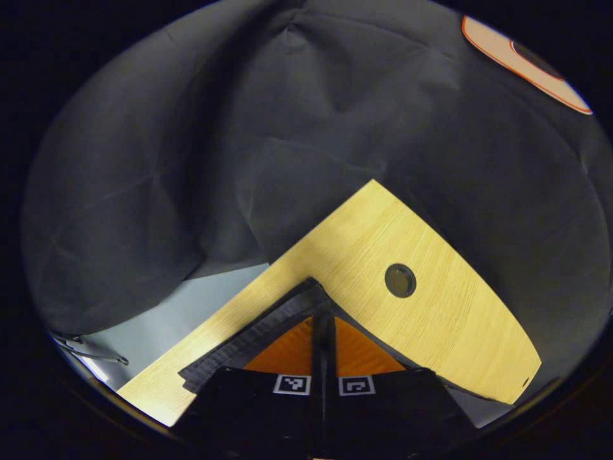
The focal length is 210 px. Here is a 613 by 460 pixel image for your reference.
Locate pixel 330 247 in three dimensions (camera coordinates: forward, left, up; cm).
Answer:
(26.3, -3.1, -2.6)

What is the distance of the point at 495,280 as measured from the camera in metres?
0.285

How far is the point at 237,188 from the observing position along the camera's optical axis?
1.777 ft

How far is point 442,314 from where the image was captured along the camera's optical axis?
243 mm

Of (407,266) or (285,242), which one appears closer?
(407,266)

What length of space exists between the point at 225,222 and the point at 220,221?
1.6cm

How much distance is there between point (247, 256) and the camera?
0.878 metres

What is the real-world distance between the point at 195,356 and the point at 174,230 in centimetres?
48.6

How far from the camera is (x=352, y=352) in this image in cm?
8.8

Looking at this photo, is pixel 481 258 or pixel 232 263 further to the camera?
pixel 232 263

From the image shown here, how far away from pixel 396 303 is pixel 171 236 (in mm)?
618

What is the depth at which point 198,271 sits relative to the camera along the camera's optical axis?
2.723 feet

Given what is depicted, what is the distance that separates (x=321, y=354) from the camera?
0.088 m

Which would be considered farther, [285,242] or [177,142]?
[285,242]

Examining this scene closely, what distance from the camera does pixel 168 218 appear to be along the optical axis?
18.77 inches

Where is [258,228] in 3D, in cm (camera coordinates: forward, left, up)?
(65.8, 15.7, 0.6)

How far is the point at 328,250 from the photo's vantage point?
0.260 metres

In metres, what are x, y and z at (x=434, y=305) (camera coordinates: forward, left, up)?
(0.248, -0.193, -0.132)

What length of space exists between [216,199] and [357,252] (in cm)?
45.4

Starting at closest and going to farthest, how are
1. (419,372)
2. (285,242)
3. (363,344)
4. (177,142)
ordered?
(419,372)
(363,344)
(177,142)
(285,242)

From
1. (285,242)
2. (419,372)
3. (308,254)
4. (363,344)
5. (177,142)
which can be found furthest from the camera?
(285,242)

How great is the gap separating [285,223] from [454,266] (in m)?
0.473

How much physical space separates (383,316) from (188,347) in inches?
9.42
